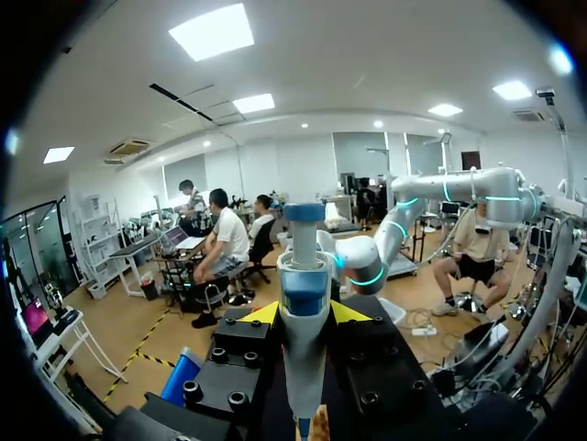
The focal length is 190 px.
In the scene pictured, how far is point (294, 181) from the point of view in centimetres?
519.8

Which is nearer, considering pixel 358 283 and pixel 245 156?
pixel 358 283

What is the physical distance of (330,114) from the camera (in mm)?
3318

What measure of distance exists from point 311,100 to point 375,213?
115.83 inches

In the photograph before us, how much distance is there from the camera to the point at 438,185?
519mm

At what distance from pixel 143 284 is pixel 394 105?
17.219ft

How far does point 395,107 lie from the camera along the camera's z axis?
305.1 centimetres

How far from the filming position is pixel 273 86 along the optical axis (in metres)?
2.107

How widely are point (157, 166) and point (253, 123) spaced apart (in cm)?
398.3

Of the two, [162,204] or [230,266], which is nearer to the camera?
[230,266]

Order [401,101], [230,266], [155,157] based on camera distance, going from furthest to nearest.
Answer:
[155,157], [401,101], [230,266]

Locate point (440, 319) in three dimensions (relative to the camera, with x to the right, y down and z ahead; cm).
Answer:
(129.4, 83.9, 133.9)

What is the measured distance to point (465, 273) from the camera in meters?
1.242

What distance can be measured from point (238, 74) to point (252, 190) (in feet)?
12.141

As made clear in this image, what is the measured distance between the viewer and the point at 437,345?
1073mm

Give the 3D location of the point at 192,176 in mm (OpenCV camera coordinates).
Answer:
(-3282, -1569, 4999)

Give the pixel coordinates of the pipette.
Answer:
(303, 277)

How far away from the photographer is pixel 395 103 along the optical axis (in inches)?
110.58
